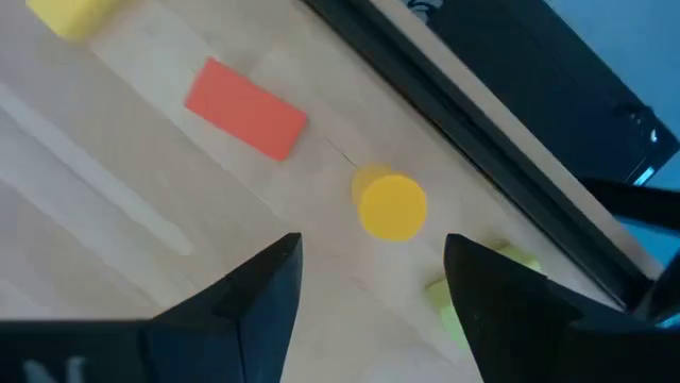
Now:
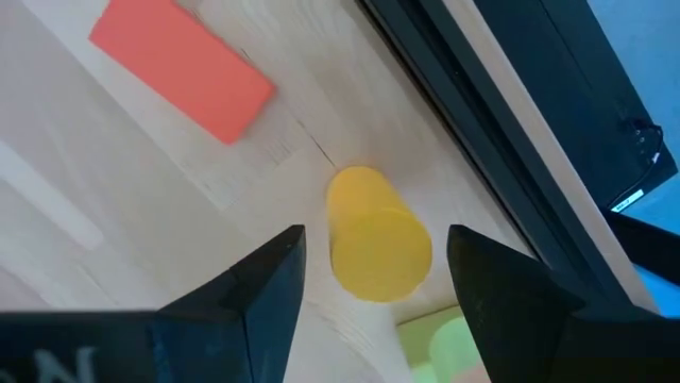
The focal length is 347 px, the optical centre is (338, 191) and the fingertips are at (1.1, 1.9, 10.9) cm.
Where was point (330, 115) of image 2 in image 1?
[349, 131]
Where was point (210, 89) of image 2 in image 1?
[265, 125]
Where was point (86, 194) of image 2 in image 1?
[180, 214]
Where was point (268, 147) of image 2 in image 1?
[307, 160]
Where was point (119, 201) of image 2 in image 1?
[203, 216]
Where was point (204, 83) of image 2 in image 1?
[261, 122]
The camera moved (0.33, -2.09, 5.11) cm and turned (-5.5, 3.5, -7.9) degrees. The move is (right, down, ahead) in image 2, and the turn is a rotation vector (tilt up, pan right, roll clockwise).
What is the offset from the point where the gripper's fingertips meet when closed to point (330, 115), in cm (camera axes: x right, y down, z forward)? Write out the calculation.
Same point in image 1: (349, 131)
Lens distortion: small
Without the rotation = (349, 131) rotated by (5.5, -3.5, 7.9) degrees = (338, 97)
Shift in y = 97 - 115 = -18 px
Pixels from centre = 97 - 191 = -94 px
Depth = (focal length * move down - pixels from centre * move ahead) / shift = (347 * (-2.09) - (-94) * 5.11) / (-18) = (-725.23 - (-480.34)) / (-18) = -244.89 / (-18) = 13.6 cm
Right of the camera = (x - centre x) * depth / focal length = (330 - 338) * 13.6 / 347 = -0.3 cm
Down from the camera = (y - centre y) * depth / focal length = (115 - 191) * 13.6 / 347 = -3.0 cm
From the fingertips = (right, down, depth) - fingertips = (-0.3, -3.0, 13.6) - (1.1, 1.9, 10.9) = (-1.4, -4.9, 2.7) cm
If I closed now, would that point be between the fingertips? no
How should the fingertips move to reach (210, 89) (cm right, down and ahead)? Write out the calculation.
Same point in image 1: (265, 125)
Lens distortion: small
Without the rotation = (265, 125) rotated by (5.5, -3.5, 7.9) degrees = (253, 77)
Shift in x = 253 - 210 = 43 px
Pixels from centre = 253 - 338 = -85 px
Depth = (focal length * move right - pixels from centre * move ahead) / shift = (347 * 0.33 - (-85) * 5.11) / 43 = (114.51 - (-434.35)) / 43 = 548.86 / 43 = 12.8 cm
Right of the camera = (x - centre x) * depth / focal length = (210 - 338) * 12.8 / 347 = -4.7 cm
Down from the camera = (y - centre y) * depth / focal length = (89 - 191) * 12.8 / 347 = -3.8 cm
From the fingertips = (right, down, depth) - fingertips = (-4.7, -3.8, 12.8) - (1.1, 1.9, 10.9) = (-5.8, -5.7, 1.9) cm
If I closed now, would that point be between the fingertips? no
